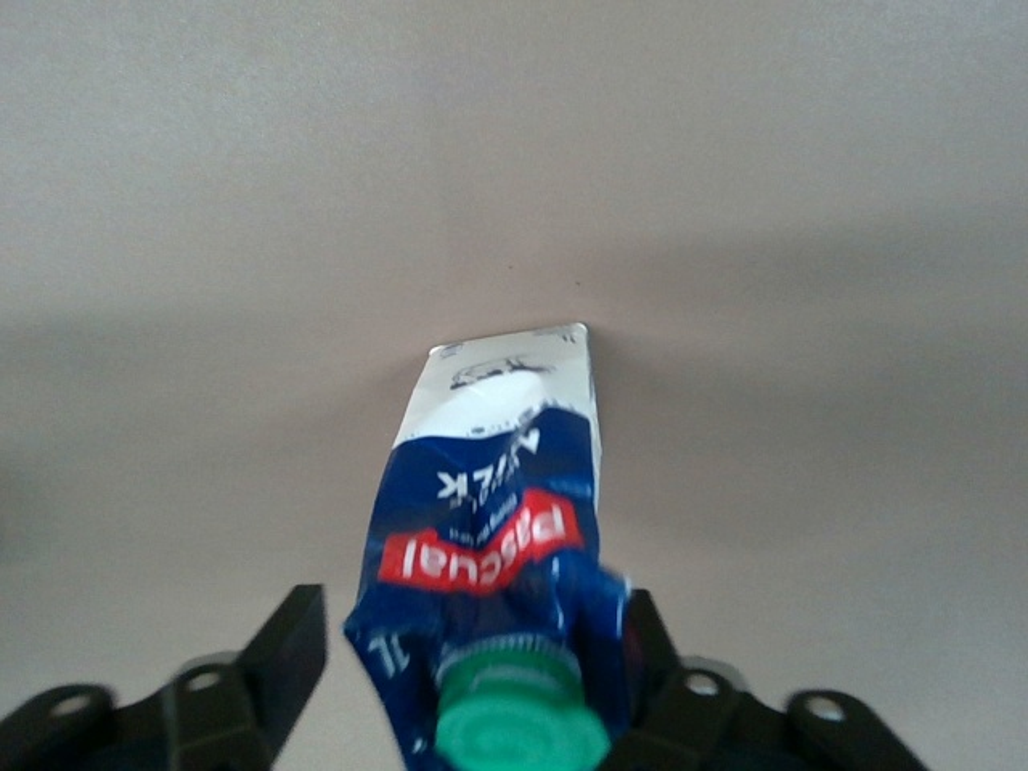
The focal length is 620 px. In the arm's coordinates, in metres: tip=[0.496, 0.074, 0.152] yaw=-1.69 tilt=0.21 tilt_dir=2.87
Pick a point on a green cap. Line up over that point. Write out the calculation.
Green cap: pixel (522, 725)
Spot straight below the gripper: (477, 614)
Gap right in the picture ≈ 0.012 m
Gap up in the picture ≈ 0.008 m, after correcting for the viewing angle (in raw pixels, the point is below the landing spot)
Picture right, in the arm's axes = (cos(yaw), sin(yaw)) = (cos(-1.69), sin(-1.69)) = (-0.119, -0.993)
Picture up, in the arm's axes = (-sin(yaw), cos(yaw)) = (0.993, -0.119)
Move = gap right × picture right + gap up × picture up = 0.012 × (-0.119, -0.993) + 0.008 × (0.993, -0.119) = (0.007, -0.013) m
New position = tip + move = (0.496, 0.074) + (0.007, -0.013) = (0.503, 0.061) m
Length of the move = √(0.007² + (-0.013)²) = 0.015 m
Lined up before moving (within 0.02 m)? 0.015 < 0.02, so yes
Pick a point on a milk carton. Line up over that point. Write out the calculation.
Milk carton: pixel (498, 529)
Spot straight below the gripper: (477, 614)
Gap right in the picture ≈ 0.007 m
Gap up in the picture ≈ 0.029 m
Picture right, in the arm's axes = (cos(yaw), sin(yaw)) = (cos(-1.69), sin(-1.69)) = (-0.119, -0.993)
Picture up, in the arm's axes = (-sin(yaw), cos(yaw)) = (0.993, -0.119)
Move = gap right × picture right + gap up × picture up = 0.007 × (-0.119, -0.993) + 0.029 × (0.993, -0.119) = (0.028, -0.010) m
New position = tip + move = (0.496, 0.074) + (0.028, -0.010) = (0.524, 0.064) m
Length of the move = √(0.028² + (-0.010)²) = 0.030 m
Lined up before moving (within 0.02 m)? 0.030 ≥ 0.02, so no
